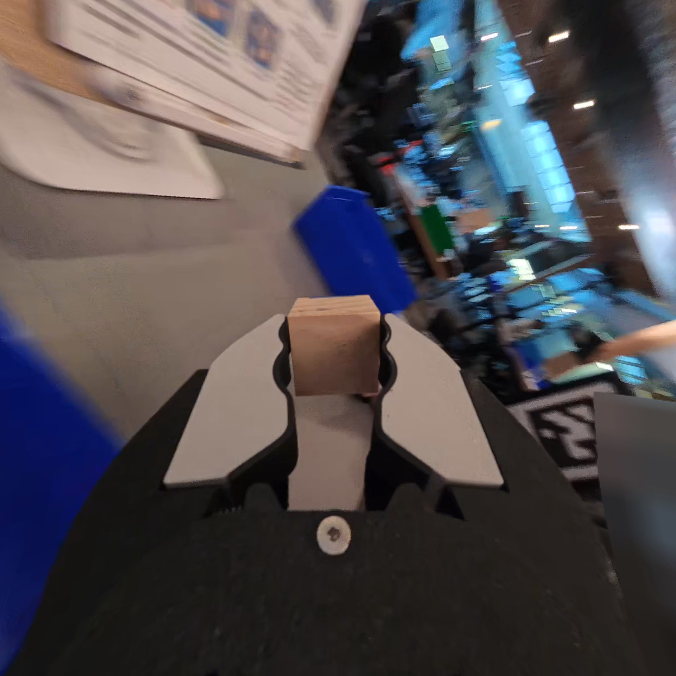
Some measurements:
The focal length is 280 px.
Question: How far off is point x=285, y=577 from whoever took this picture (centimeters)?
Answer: 4.4 centimeters

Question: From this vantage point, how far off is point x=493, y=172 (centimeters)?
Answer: 470.9 centimeters

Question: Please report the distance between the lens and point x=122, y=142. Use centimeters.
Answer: 31.0 centimeters

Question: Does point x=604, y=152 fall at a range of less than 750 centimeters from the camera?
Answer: yes

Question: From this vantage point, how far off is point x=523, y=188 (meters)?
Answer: 2.388 meters

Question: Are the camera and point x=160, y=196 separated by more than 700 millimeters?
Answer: no

